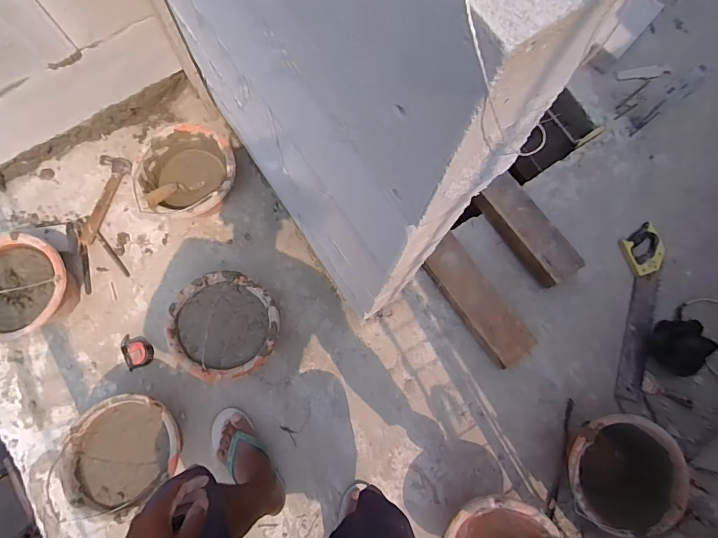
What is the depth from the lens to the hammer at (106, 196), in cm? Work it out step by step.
Opposite edges: (115, 157), (91, 245)
Real size across the line of sight ≈ 26.4 cm
Apparent size = √((115 - 91)² + (245 - 157)²) = 91 px
Focal length ≈ 410 px
Depth = focal length × real size / apparent size = 410 × 26.4 / 91 = 118.9 cm
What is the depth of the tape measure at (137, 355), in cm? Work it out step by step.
Opposite edges: (129, 335), (129, 370)
Real size across the line of sight ≈ 9.4 cm
Apparent size = 370 - 335 = 35 px
Depth = focal length × real size / apparent size = 410 × 9.4 / 35 = 110.1 cm
